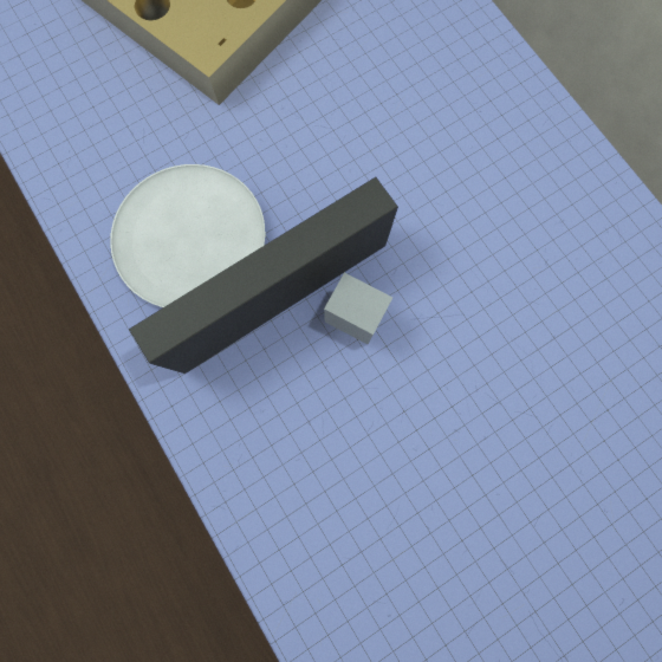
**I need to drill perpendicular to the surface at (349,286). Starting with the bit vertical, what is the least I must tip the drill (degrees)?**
0°.

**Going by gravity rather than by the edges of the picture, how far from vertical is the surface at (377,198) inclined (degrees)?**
90°.

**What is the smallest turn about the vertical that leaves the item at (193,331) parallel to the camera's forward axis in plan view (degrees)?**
56°.

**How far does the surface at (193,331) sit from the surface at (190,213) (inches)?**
7 in.

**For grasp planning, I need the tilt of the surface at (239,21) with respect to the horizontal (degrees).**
0°.

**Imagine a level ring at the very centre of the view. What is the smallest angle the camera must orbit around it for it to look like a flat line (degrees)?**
79°.

